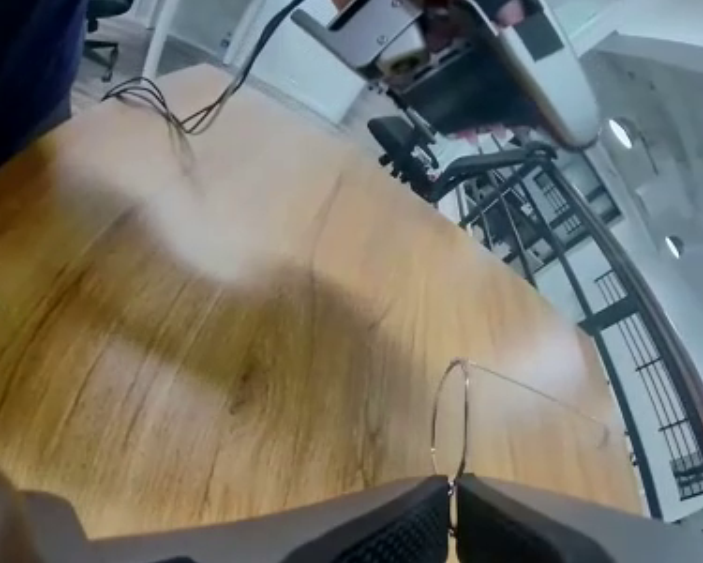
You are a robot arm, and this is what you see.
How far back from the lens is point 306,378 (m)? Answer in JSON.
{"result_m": 0.192}
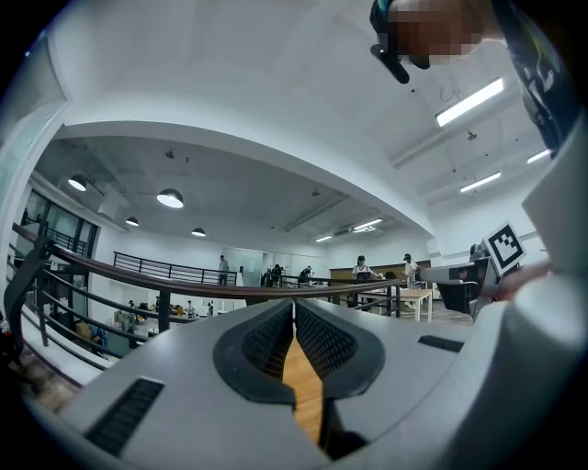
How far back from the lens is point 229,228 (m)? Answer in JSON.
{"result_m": 5.591}
